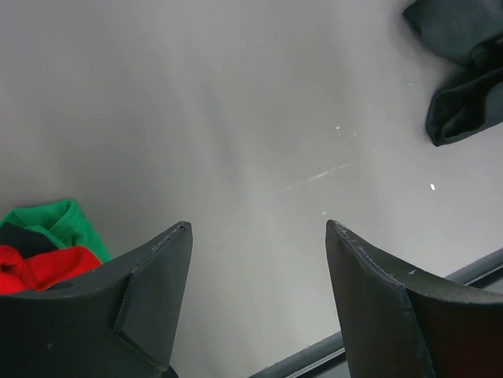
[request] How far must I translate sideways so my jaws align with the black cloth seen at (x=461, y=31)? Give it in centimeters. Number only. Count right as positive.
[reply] 19.9
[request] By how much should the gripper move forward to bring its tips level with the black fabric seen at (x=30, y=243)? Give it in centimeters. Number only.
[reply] 3.4
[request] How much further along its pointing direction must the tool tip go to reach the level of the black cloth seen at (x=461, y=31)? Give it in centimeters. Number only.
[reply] 23.1
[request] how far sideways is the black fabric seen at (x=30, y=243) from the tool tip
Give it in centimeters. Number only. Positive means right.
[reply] -17.2
